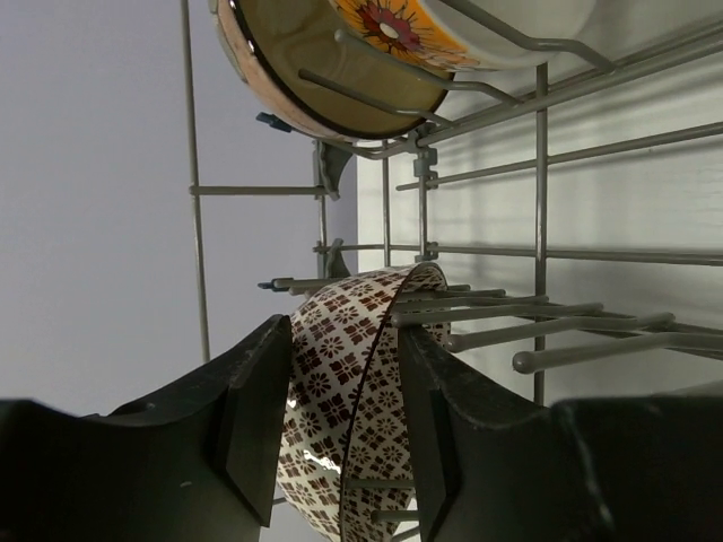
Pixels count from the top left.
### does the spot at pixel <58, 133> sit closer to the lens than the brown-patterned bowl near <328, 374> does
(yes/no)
No

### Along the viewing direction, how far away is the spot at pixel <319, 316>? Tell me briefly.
Maybe 15.5 cm.

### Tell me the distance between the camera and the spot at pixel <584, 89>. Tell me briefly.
The spot at pixel <584, 89> sits about 17.3 cm away.

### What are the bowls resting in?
The bowls are resting in a grey wire rack.

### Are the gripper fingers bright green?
No, they're black.

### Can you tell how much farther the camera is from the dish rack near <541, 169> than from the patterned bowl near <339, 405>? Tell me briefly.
5.6 cm more distance.

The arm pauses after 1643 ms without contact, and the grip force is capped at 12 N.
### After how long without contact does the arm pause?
The arm pauses after 1643 ms without contact.

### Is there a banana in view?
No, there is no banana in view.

